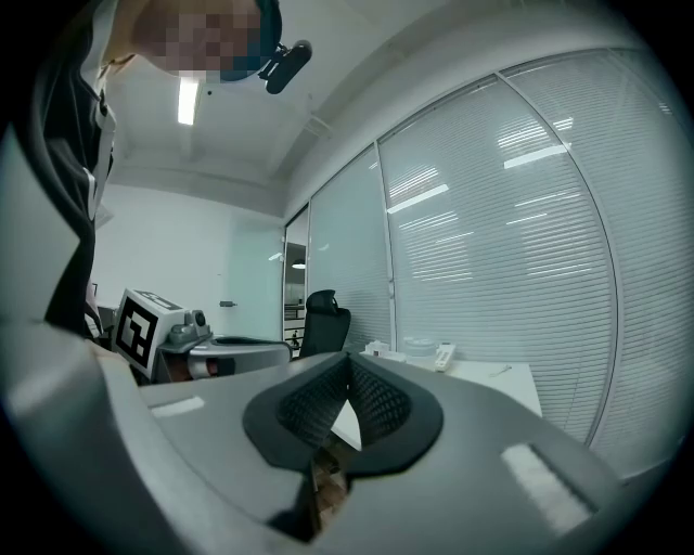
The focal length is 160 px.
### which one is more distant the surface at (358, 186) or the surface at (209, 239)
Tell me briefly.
It would be the surface at (209, 239).

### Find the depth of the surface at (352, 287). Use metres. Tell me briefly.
Close to 1.21 m.

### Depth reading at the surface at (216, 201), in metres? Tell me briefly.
The surface at (216, 201) sits about 1.92 m away.

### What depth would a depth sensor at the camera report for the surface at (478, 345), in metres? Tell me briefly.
Its depth is about 0.58 m.

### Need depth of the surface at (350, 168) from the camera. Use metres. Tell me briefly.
1.39 m or so.

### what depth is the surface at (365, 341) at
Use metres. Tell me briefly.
Maybe 1.07 m.

